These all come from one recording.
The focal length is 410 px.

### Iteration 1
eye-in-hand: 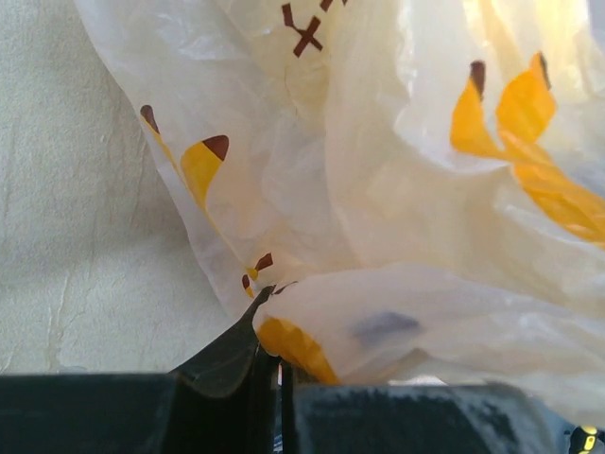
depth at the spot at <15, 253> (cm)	15.2

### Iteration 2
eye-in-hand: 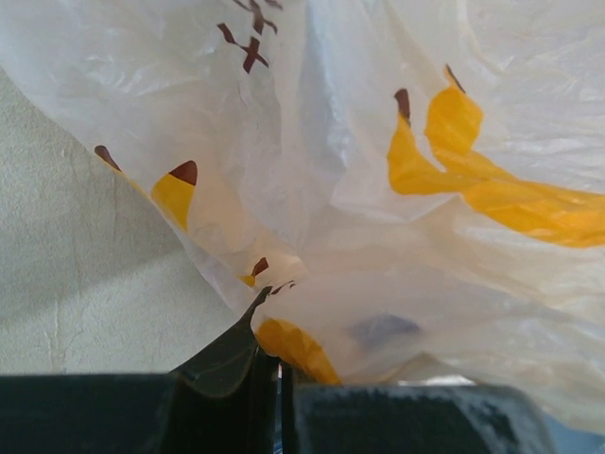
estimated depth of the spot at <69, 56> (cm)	13.4
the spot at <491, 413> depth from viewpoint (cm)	3.2
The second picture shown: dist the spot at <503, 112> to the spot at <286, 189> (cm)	14.3
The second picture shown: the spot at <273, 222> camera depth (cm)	14.7

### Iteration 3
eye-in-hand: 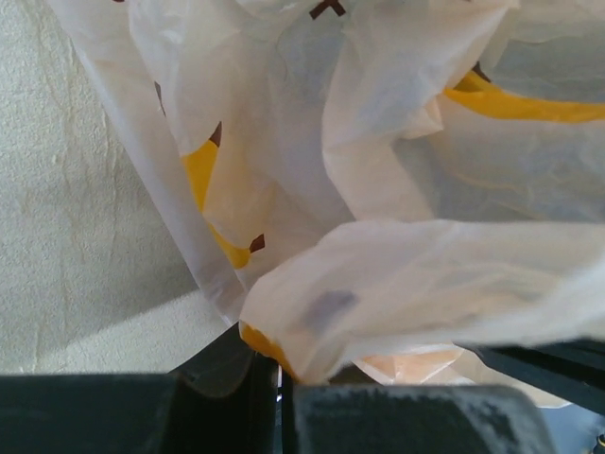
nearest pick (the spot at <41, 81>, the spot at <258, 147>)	spot at <41, 81>
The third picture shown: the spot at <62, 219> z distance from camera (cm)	12.2
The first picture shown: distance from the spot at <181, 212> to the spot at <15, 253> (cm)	6.4
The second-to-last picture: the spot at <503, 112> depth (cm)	21.9
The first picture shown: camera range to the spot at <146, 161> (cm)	16.7
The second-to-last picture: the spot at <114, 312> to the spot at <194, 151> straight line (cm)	7.9
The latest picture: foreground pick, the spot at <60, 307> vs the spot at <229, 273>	spot at <60, 307>
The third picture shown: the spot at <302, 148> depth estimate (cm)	14.0
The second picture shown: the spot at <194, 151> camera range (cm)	15.2
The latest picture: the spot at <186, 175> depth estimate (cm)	13.6
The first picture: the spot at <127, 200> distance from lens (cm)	16.8
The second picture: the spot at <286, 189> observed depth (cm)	14.7
